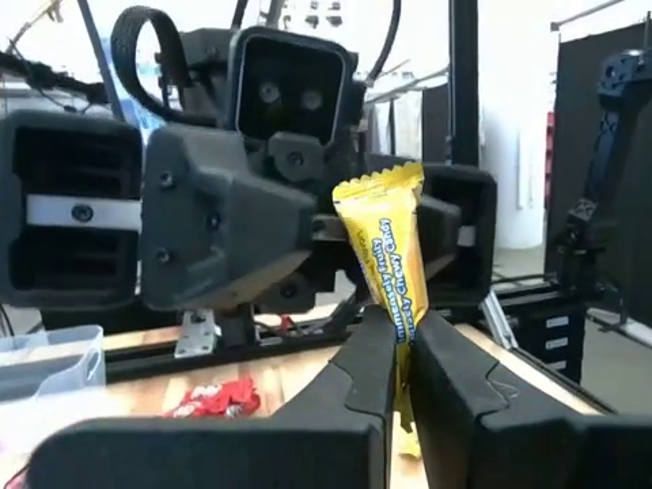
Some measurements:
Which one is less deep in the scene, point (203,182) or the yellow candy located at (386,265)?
the yellow candy located at (386,265)
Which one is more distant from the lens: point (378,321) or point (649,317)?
point (649,317)
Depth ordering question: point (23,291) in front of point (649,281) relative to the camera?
yes
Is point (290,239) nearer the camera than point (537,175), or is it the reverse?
point (290,239)
